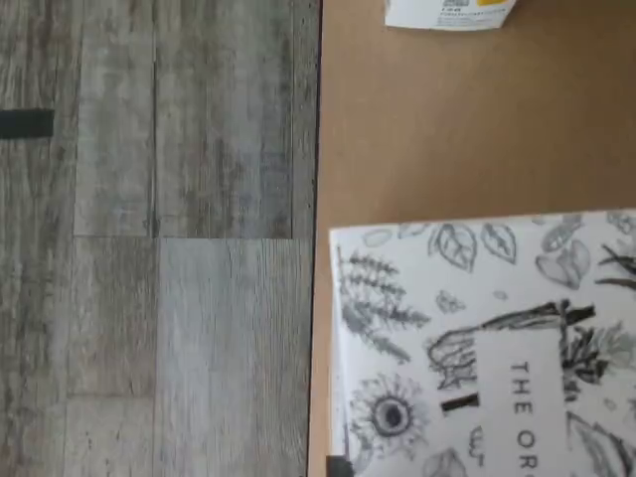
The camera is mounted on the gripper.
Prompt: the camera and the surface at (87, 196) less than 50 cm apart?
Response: Yes.

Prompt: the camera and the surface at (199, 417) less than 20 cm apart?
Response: No.

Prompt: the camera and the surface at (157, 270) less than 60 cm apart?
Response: Yes.

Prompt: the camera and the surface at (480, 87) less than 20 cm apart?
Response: No.

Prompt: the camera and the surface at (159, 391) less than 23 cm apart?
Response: No.

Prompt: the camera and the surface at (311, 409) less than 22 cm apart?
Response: No.

